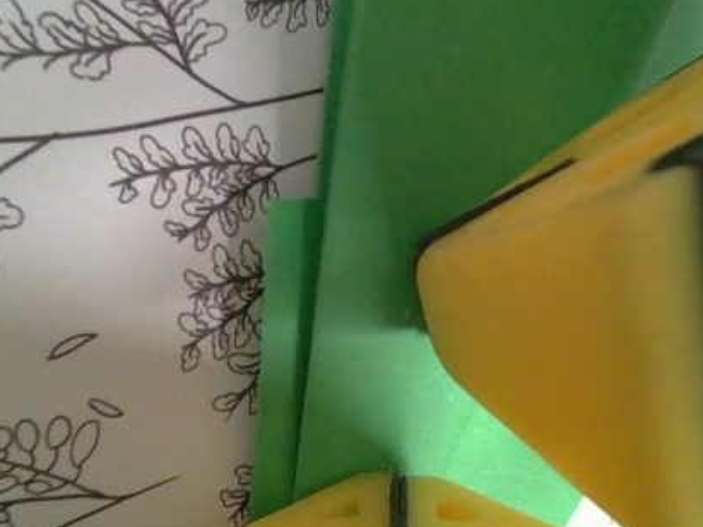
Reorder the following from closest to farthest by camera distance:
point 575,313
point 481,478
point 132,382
point 575,313 → point 132,382 → point 481,478

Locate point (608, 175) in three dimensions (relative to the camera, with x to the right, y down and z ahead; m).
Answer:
(0.020, -0.007, 0.051)

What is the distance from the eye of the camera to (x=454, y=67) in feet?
0.290

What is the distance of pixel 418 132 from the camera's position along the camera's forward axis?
87 mm

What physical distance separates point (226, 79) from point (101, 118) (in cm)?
1.5

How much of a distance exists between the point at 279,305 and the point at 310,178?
0.016m

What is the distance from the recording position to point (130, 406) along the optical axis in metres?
0.075

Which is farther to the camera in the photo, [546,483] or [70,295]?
[546,483]

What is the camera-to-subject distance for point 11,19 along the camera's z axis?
0.065m

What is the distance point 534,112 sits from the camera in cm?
9.6

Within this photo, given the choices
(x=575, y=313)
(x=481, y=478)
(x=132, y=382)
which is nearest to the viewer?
(x=575, y=313)

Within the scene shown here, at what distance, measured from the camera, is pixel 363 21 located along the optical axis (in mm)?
82

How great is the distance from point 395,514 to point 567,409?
0.094 ft

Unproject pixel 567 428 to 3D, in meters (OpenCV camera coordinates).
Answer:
(0.020, 0.015, 0.060)

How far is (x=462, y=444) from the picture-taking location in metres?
0.101

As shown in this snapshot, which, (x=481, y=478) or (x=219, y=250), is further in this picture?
(x=481, y=478)

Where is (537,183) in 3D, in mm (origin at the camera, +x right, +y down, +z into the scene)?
(20, -8, 70)

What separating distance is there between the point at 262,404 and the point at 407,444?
2.3cm

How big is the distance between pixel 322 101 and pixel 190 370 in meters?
0.036

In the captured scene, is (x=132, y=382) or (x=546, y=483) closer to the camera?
(x=132, y=382)

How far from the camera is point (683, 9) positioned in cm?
11.6

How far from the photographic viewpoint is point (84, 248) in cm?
7.0
